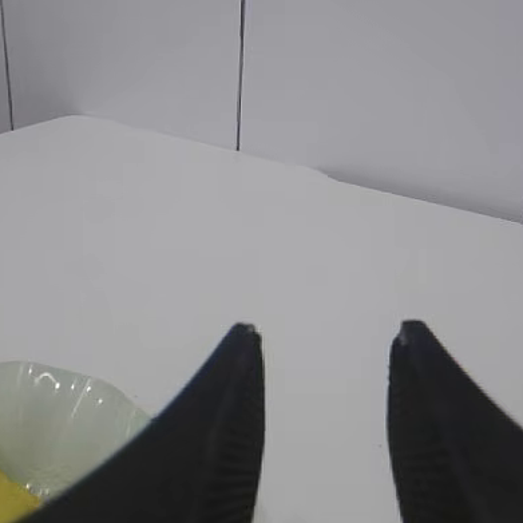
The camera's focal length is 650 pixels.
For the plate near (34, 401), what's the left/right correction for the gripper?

6.2 inches left

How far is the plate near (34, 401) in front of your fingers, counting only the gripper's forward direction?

approx. 7.5 inches

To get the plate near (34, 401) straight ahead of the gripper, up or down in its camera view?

down

